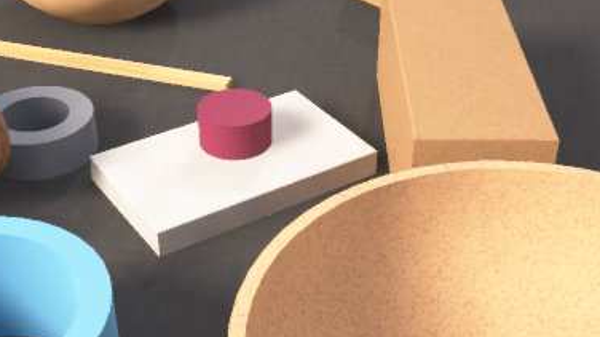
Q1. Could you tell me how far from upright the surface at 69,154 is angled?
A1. 0 degrees

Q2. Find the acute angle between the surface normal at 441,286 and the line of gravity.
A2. 47 degrees

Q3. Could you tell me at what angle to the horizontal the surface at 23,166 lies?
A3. 90 degrees

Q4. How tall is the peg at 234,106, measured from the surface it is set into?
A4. 1.8 cm

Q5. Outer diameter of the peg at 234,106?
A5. 3.4 cm

